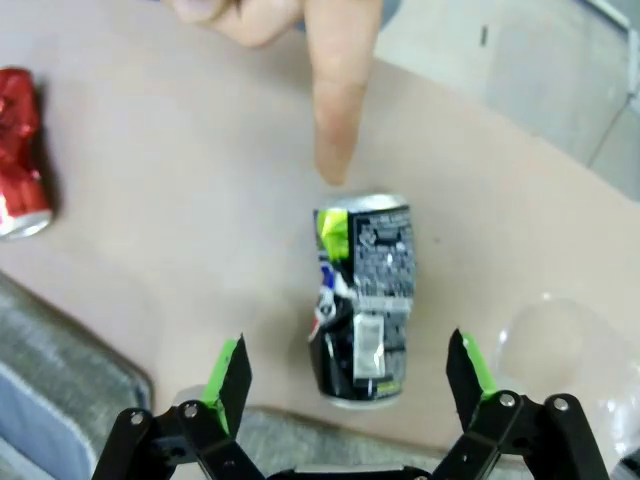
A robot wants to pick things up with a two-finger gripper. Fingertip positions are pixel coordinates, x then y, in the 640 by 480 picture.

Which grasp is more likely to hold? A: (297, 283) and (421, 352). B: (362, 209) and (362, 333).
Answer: A

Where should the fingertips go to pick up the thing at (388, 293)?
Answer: [[299, 291], [418, 298]]

